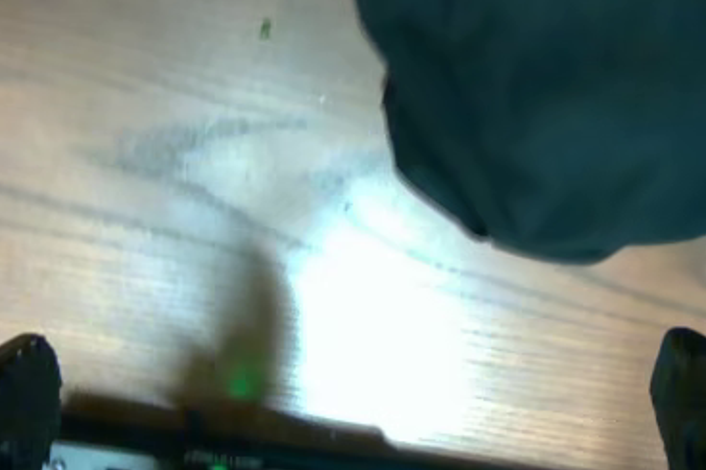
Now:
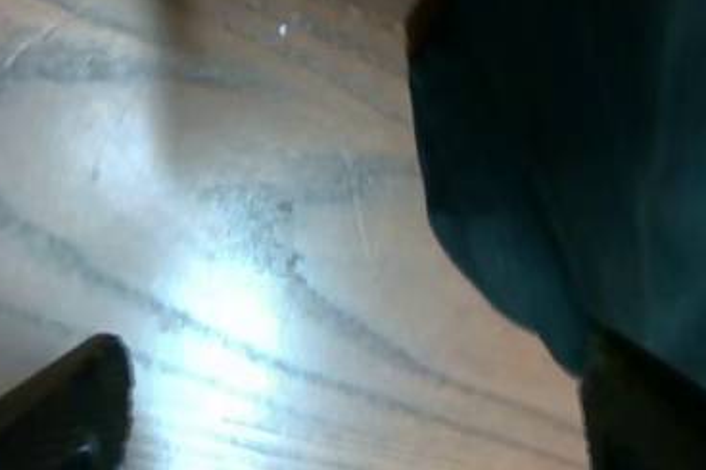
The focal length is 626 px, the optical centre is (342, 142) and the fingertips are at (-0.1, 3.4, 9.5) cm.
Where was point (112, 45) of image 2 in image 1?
[247, 117]
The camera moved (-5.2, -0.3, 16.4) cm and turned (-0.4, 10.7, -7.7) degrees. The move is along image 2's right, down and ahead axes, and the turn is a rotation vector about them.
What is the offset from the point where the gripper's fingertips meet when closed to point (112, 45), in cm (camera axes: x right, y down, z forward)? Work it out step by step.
Match in image 1: (247, 117)
Lens distortion: small
Corrected for the turn = (247, 117) rotated by (0.4, -10.7, 7.7) degrees = (128, 90)
Parallax in y = 90 - 45 = 45 px
Pixels from centre = 90 - 142 = -52 px
Depth = (focal length × move down - pixels from centre × move ahead) / parallax = (626 × (-0.3) - (-52) × 16.4) / 45 = (-187.8 - (-852.8)) / 45 = 665 / 45 = 14.8 cm
Right of the camera = (x - centre x) × depth / focal length = (112 - 342) × 14.8 / 626 = -5.4 cm
Down from the camera = (y - centre y) × depth / focal length = (45 - 142) × 14.8 / 626 = -2.3 cm
Offset = (right, down, depth) - fingertips = (-5.4, -2.3, 14.8) - (-0.1, 3.4, 9.5) = (-5.3, -5.7, 5.3) cm
If I closed now, would that point be between the fingertips? no
